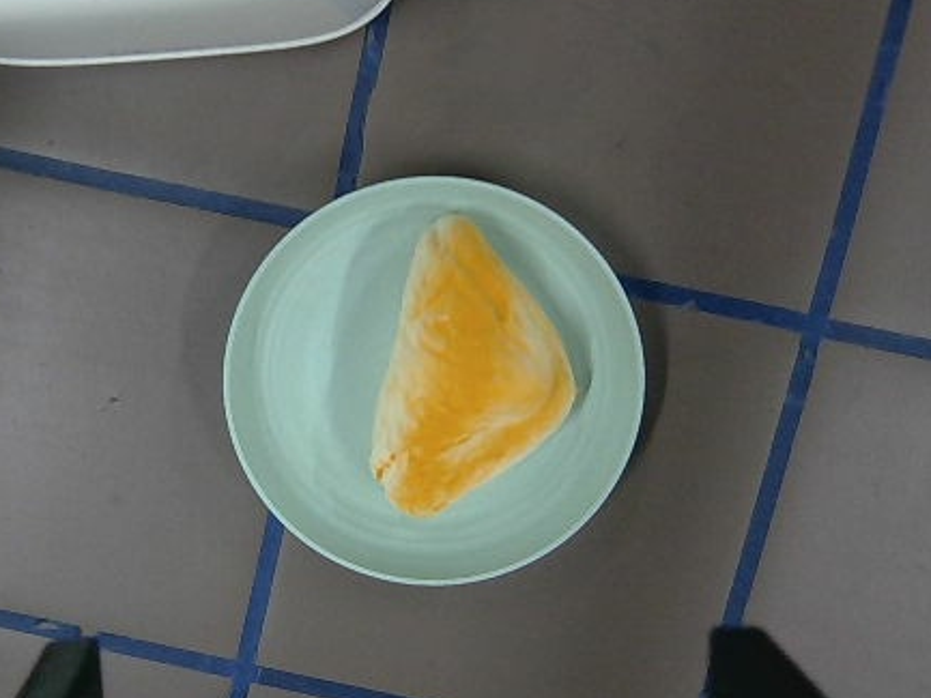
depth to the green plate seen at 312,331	0.489 m
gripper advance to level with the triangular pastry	0.287 m
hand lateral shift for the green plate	0.019 m to the left
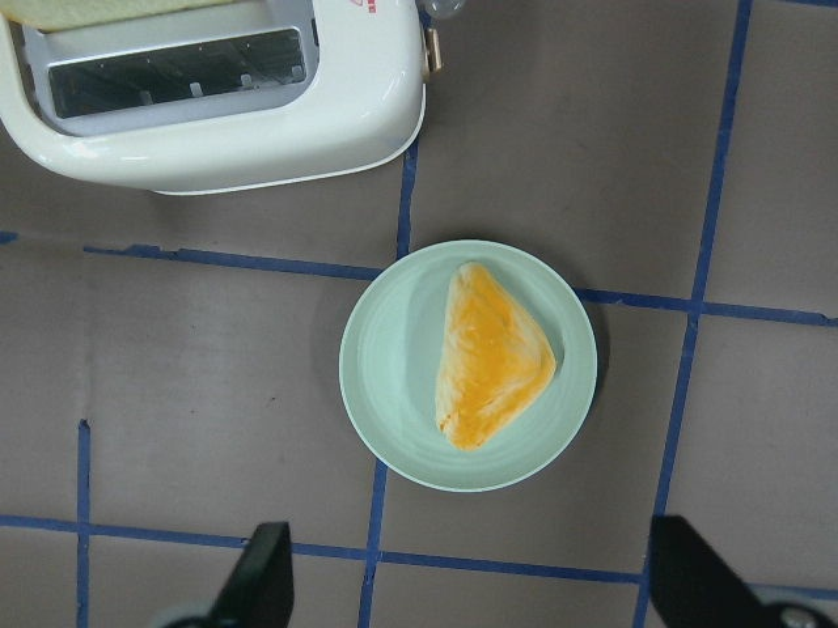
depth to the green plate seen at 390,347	0.482 m
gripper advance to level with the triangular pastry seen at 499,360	0.282 m
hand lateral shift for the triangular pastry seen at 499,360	0.044 m to the right
